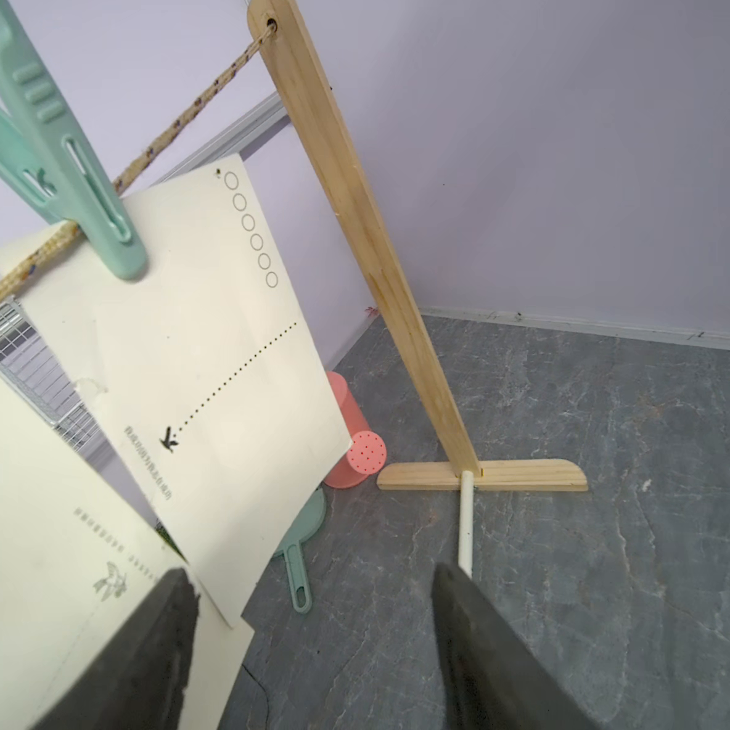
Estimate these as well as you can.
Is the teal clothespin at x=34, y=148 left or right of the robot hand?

left

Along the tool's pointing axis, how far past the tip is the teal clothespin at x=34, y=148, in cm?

5.7

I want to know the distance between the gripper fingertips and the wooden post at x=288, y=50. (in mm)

235

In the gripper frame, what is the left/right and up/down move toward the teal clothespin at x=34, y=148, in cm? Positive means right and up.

[-7.0, 8.4]

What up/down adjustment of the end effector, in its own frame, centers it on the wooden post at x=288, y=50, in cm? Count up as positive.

12.3

